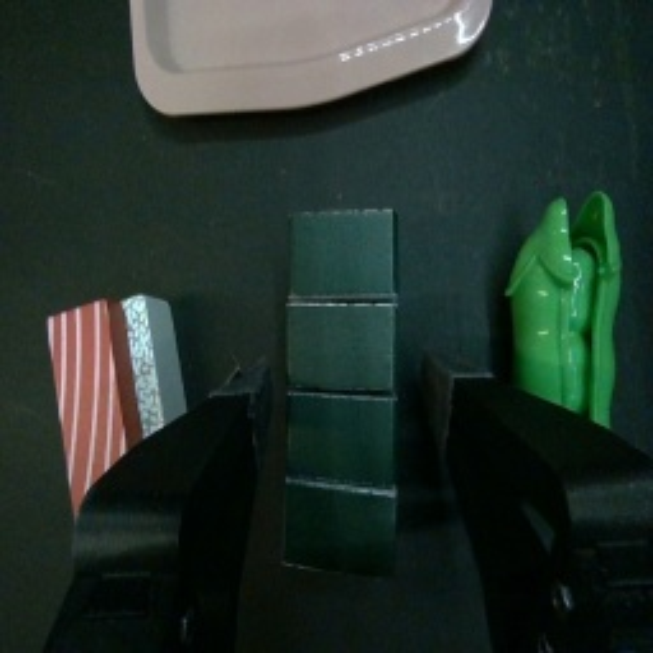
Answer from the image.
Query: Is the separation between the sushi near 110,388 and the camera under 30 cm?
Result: Yes.
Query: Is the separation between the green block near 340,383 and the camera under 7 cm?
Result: No.
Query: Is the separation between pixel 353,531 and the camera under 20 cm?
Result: Yes.
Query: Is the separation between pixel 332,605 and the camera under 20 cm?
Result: Yes.
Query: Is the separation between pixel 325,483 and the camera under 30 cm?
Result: Yes.
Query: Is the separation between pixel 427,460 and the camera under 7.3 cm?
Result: No.
